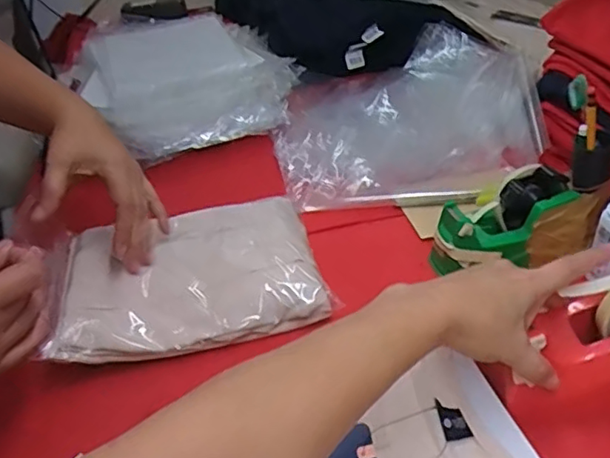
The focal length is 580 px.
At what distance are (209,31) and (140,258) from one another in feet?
1.90

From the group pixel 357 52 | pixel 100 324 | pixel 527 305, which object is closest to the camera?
pixel 527 305

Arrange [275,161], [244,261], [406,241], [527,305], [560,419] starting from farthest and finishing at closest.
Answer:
[275,161] → [406,241] → [244,261] → [560,419] → [527,305]

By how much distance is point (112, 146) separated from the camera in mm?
576

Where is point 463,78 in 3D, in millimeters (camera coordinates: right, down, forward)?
(248, -234, 906)

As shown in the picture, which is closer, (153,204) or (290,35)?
(153,204)

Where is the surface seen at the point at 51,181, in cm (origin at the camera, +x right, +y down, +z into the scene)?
(-24.4, -4.6, 56.6)

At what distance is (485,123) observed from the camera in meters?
0.81

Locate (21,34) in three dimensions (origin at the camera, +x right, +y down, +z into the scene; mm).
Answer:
(-571, -392, 1185)

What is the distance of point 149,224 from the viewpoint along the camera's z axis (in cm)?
62.4

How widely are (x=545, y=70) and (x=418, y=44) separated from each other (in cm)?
28.7

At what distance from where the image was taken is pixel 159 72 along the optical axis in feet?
3.04

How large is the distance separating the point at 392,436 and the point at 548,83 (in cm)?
51.4

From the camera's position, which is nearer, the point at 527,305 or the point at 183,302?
the point at 527,305

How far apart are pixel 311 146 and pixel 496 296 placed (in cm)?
45.1

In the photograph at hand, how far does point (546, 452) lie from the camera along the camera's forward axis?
450 millimetres

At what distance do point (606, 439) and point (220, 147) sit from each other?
0.57 meters

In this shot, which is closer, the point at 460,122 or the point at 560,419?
the point at 560,419

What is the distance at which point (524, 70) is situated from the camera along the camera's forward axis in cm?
76.2

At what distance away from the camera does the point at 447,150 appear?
78.6cm

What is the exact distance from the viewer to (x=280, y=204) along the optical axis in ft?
2.25

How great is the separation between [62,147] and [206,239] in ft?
0.55

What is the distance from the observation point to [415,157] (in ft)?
2.56
